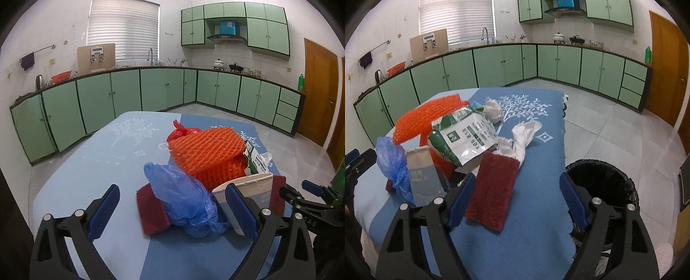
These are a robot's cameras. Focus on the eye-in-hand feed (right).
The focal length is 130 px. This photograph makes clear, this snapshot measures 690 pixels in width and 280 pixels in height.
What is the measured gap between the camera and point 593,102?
5.093 ft

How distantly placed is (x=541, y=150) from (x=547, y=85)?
219.3 cm

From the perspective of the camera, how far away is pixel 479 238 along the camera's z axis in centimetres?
11.4

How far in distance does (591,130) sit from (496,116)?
108.1 centimetres

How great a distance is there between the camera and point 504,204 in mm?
126

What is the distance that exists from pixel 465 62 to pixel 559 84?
163.8cm

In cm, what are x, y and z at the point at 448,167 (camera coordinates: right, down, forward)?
(-9.4, 3.7, 15.9)

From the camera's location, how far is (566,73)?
2006mm

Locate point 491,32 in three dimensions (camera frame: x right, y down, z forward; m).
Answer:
(-0.509, -2.056, 1.824)

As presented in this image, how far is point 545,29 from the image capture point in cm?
212.2

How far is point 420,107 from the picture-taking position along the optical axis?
167 millimetres

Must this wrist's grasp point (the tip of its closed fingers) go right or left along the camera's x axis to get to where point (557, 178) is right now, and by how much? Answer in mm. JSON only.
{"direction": "right", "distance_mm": 54}

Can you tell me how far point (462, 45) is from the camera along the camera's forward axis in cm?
136.5

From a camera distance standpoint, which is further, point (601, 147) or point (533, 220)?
point (601, 147)

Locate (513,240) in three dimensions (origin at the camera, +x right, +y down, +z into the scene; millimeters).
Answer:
(-4, 109, 114)

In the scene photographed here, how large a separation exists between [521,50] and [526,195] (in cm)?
240.9

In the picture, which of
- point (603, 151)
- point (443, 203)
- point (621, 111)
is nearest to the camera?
point (443, 203)

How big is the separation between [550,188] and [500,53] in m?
2.100

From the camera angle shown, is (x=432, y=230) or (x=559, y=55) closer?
(x=432, y=230)

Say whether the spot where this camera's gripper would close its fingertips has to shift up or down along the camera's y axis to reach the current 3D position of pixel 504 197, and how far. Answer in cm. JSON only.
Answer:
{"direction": "down", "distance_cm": 2.3}

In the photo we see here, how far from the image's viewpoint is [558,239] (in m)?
0.117

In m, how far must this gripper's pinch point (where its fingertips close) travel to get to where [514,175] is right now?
0.010

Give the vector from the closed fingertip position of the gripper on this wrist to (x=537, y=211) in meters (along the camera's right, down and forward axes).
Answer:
(0.022, 0.048, 0.011)

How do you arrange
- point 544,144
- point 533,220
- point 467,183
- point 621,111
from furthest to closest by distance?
1. point 621,111
2. point 544,144
3. point 533,220
4. point 467,183

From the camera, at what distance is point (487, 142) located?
0.530 ft

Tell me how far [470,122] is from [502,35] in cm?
276.0
